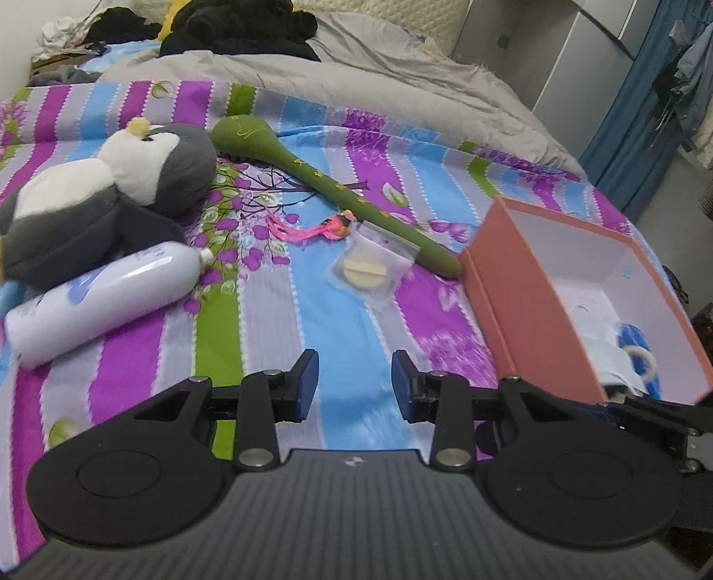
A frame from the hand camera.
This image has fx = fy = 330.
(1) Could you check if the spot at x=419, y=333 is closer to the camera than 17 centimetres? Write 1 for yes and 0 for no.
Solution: 0
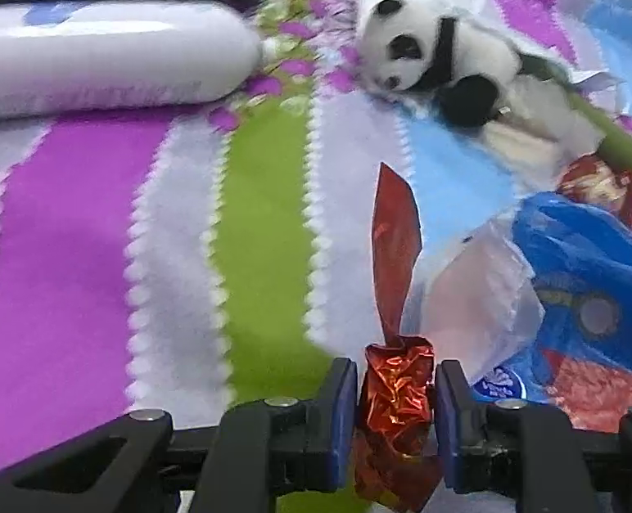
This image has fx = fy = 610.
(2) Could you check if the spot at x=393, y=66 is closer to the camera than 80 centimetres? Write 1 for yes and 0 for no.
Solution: 1
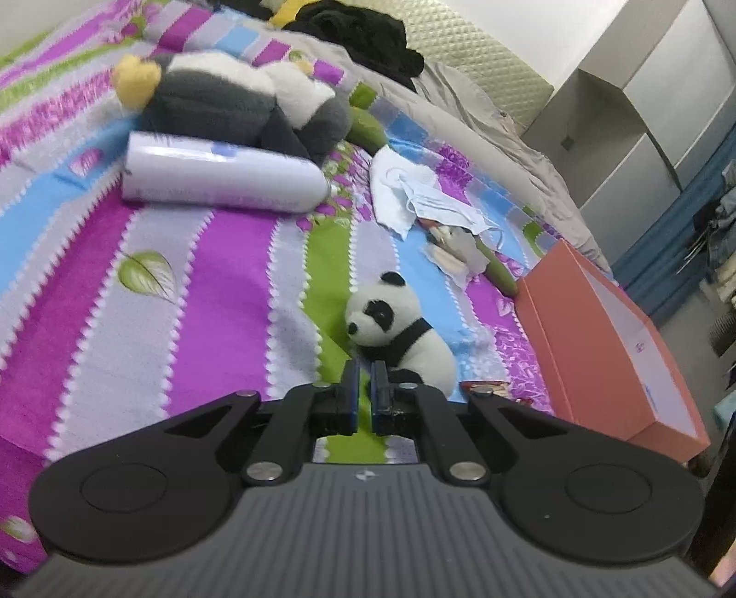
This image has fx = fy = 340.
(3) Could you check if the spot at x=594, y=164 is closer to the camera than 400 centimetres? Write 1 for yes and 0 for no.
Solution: 1
